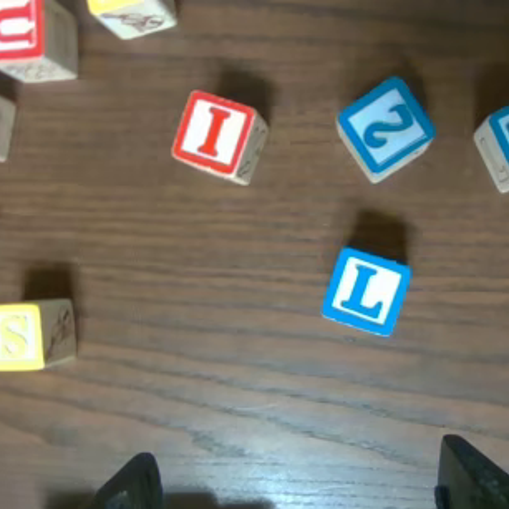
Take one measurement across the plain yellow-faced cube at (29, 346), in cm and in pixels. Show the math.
Physical size ≈ 3.0 cm
Edge pixels: (25, 304), (32, 370)
Apparent size = √((32 - 25)² + (370 - 304)²) = 66 px
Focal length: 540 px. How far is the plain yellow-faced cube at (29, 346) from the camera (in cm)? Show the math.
Distance = focal length × physical size / apparent size = 540 × 3.0 / 66 = 24.5 cm
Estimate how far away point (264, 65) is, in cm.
25.2
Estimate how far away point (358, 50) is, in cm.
24.5
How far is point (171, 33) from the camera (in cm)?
25.7
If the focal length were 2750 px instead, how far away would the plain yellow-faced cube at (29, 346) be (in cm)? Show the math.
Distance = focal length × physical size / apparent size = 2750 × 3.0 / 66 = 125.0 cm
